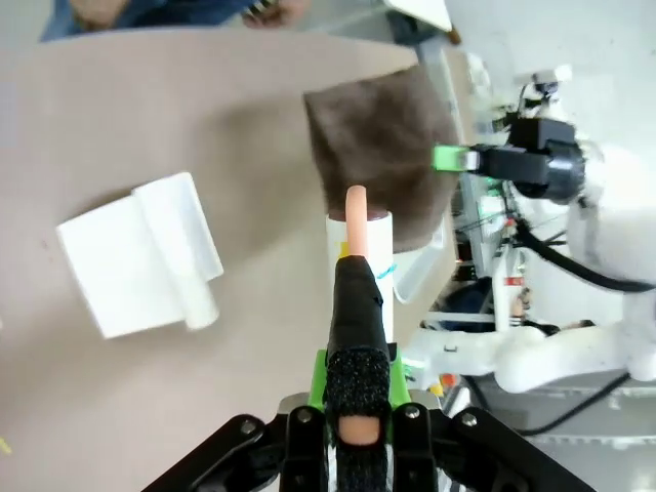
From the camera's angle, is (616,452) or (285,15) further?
(616,452)

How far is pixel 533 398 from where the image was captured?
3.100 metres

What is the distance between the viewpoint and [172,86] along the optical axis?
328mm

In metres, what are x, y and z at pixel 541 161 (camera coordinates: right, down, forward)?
(0.197, -0.083, 0.297)

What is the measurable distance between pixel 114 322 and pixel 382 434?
24.9cm

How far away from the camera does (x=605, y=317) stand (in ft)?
9.882

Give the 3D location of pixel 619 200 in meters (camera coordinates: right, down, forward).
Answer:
(0.352, -0.062, 0.348)

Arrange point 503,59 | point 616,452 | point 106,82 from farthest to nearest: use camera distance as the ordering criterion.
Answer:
1. point 503,59
2. point 616,452
3. point 106,82

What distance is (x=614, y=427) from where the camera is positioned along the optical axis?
226.4 cm

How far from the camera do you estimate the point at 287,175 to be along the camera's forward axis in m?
0.463

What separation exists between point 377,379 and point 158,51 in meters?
0.365

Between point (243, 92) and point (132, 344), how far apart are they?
0.302 metres

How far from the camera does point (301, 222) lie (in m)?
0.484

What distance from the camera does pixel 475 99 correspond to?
1.903 metres

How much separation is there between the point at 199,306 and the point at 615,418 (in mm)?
3678

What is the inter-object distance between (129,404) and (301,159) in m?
0.361

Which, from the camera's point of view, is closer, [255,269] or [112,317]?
[112,317]

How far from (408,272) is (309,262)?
30.0cm

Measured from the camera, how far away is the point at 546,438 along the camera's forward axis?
2.570 meters

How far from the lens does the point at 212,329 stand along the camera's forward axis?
0.367 metres

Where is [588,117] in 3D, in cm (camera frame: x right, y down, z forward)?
(231.6, -119.3, 257.5)

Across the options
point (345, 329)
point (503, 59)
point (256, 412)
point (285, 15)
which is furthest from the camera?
point (503, 59)

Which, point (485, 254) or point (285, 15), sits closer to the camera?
point (285, 15)
